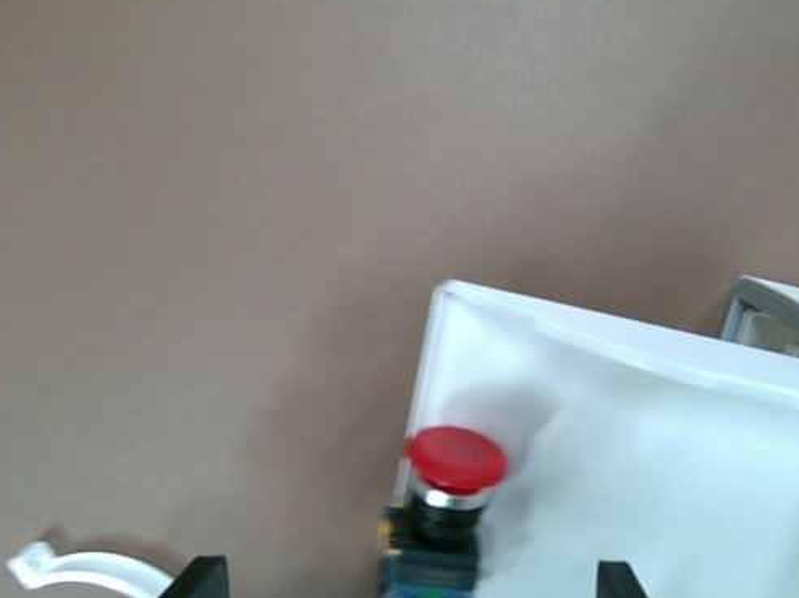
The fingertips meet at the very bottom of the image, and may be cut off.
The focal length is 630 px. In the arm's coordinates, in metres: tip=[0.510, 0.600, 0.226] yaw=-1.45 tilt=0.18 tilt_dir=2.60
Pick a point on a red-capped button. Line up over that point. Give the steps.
Red-capped button: at (458, 459)
Spot straight below the gripper: (451, 456)
Error right in the picture: about 0.003 m
Error up in the picture: about -0.001 m
Picture right, in the arm's axes = (cos(yaw), sin(yaw)) = (cos(-1.45), sin(-1.45)) = (0.121, -0.993)
Picture up, in the arm's axes = (-sin(yaw), cos(yaw)) = (0.993, 0.121)
Move = error right * picture right + error up * picture up = 0.003 * (0.121, -0.993) + (-0.001) * (0.993, 0.121) = (-0.001, -0.003) m
New position = tip + move = (0.510, 0.600) + (-0.001, -0.003) = (0.509, 0.597) m
Length of the move = sqrt((-0.001)^2 + (-0.003)^2) = 0.003 m
Lined up already (within 0.02 m)? 0.003 < 0.02, so yes
